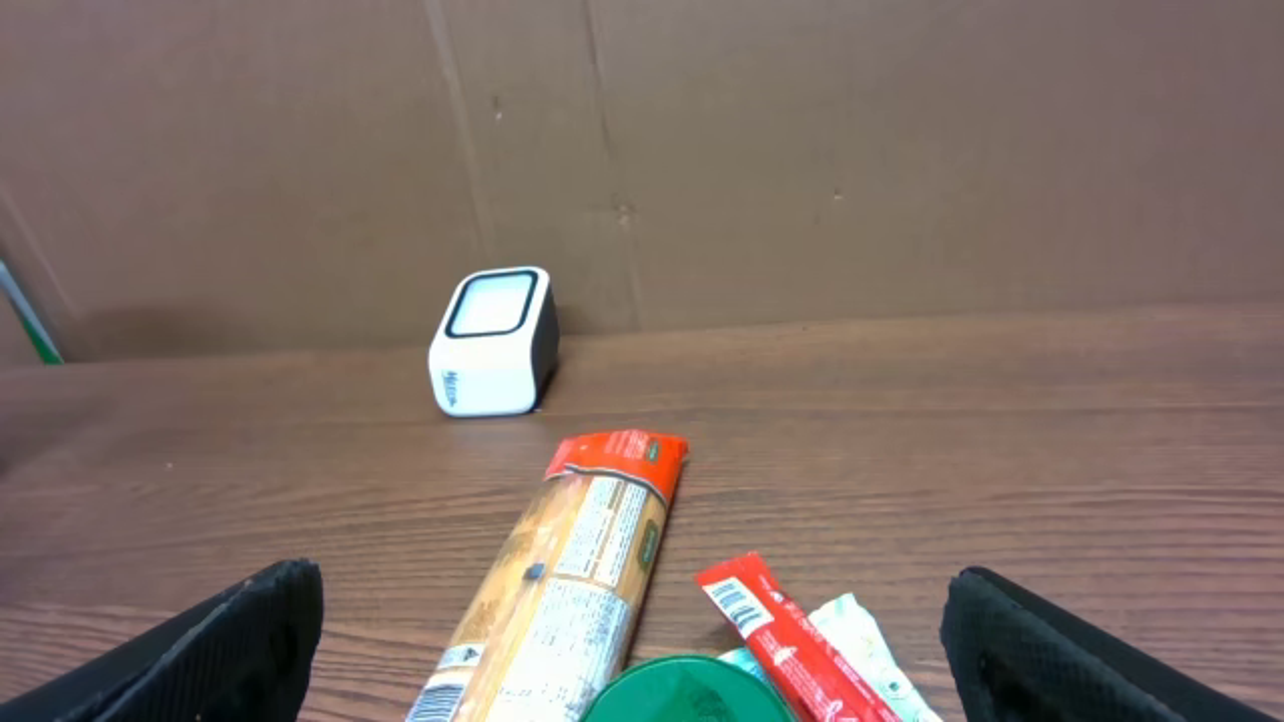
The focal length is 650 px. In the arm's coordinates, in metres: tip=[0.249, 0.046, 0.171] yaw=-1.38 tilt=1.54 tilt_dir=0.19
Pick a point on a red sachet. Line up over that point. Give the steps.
Red sachet: pixel (793, 640)
Going straight down, the gripper lands: below the image
Error right in the image ~ 0.040 m
Error up in the image ~ 0.107 m
Image right, in the arm's axes = (cos(yaw), sin(yaw)) = (cos(-1.38), sin(-1.38)) = (0.190, -0.982)
Image up, in the arm's axes = (-sin(yaw), cos(yaw)) = (0.982, 0.190)
Move = error right * image right + error up * image up = 0.040 * (0.190, -0.982) + 0.107 * (0.982, 0.190) = (0.113, -0.019) m
Target = tip + move = (0.249, 0.046) + (0.113, -0.019) = (0.362, 0.027) m
Distance to move = sqrt(0.113**2 + (-0.019)**2) = 0.115 m
Lined up before the move (within 0.02 m)? 0.115 >= 0.02, so no
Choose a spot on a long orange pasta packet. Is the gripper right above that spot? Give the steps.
Long orange pasta packet: pixel (572, 572)
Going straight down, the gripper lands: below the image
Error right in the image ~ -0.053 m
Error up in the image ~ 0.163 m
Image right, in the arm's axes = (cos(yaw), sin(yaw)) = (cos(-1.38), sin(-1.38)) = (0.190, -0.982)
Image up, in the arm's axes = (-sin(yaw), cos(yaw)) = (0.982, 0.190)
Move = error right * image right + error up * image up = -0.053 * (0.190, -0.982) + 0.163 * (0.982, 0.190) = (0.150, 0.083) m
Target = tip + move = (0.249, 0.046) + (0.150, 0.083) = (0.399, 0.129) m
Distance to move = sqrt(0.150**2 + 0.083**2) = 0.171 m
Lined up (within 0.02 m)? 0.171 >= 0.02, so no
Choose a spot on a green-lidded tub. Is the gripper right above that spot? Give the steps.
Green-lidded tub: pixel (683, 690)
Going straight down, the gripper lands: below the image
Error right in the image ~ -0.001 m
Error up in the image ~ 0.059 m
Image right, in the arm's axes = (cos(yaw), sin(yaw)) = (cos(-1.38), sin(-1.38)) = (0.190, -0.982)
Image up, in the arm's axes = (-sin(yaw), cos(yaw)) = (0.982, 0.190)
Move = error right * image right + error up * image up = -0.001 * (0.190, -0.982) + 0.059 * (0.982, 0.190) = (0.058, 0.012) m
Target = tip + move = (0.249, 0.046) + (0.058, 0.012) = (0.307, 0.058) m
Distance to move = sqrt(0.058**2 + 0.012**2) = 0.059 m
Lined up (within 0.02 m)? 0.059 >= 0.02, so no
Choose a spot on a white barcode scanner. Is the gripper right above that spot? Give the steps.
White barcode scanner: pixel (492, 341)
Going straight down, the gripper lands: below the image
Error right in the image ~ -0.137 m
Error up in the image ~ 0.404 m
Image right, in the arm's axes = (cos(yaw), sin(yaw)) = (cos(-1.38), sin(-1.38)) = (0.190, -0.982)
Image up, in the arm's axes = (-sin(yaw), cos(yaw)) = (0.982, 0.190)
Move = error right * image right + error up * image up = -0.137 * (0.190, -0.982) + 0.404 * (0.982, 0.190) = (0.371, 0.211) m
Target = tip + move = (0.249, 0.046) + (0.371, 0.211) = (0.620, 0.257) m
Distance to move = sqrt(0.371**2 + 0.211**2) = 0.427 m
Lined up (within 0.02 m)? 0.427 >= 0.02, so no
